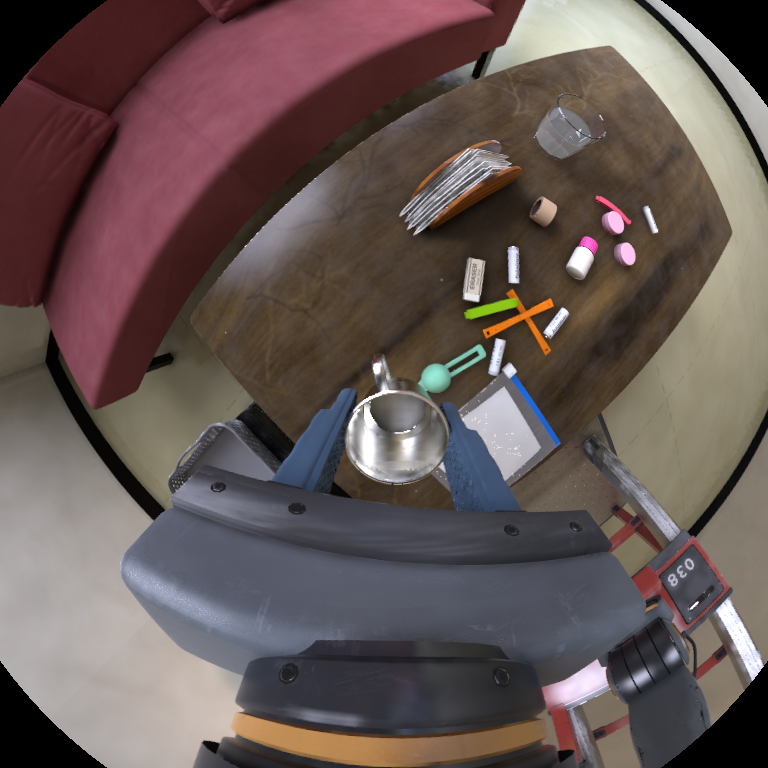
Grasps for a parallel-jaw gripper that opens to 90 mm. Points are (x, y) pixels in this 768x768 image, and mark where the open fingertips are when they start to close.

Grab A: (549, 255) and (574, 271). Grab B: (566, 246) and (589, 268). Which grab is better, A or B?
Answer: B

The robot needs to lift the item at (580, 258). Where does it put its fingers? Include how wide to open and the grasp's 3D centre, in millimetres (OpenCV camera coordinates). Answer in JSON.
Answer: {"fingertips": [[569, 283], [584, 232]], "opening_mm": 87, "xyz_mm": [277, -181, 315]}

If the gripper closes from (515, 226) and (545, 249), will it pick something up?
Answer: No

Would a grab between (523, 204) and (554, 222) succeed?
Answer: Yes

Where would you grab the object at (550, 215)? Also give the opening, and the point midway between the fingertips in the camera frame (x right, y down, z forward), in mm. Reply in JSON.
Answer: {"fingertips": [[523, 203], [554, 224]], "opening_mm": 53, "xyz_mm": [212, -232, 302]}

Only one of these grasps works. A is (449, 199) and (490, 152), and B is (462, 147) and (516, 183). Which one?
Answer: B

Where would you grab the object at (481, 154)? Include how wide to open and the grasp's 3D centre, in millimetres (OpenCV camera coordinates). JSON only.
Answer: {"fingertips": [[447, 154], [486, 199]], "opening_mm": 69, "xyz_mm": [92, -229, 247]}

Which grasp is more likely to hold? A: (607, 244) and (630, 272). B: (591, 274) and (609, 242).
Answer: A

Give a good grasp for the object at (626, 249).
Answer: [[617, 237], [625, 272]]

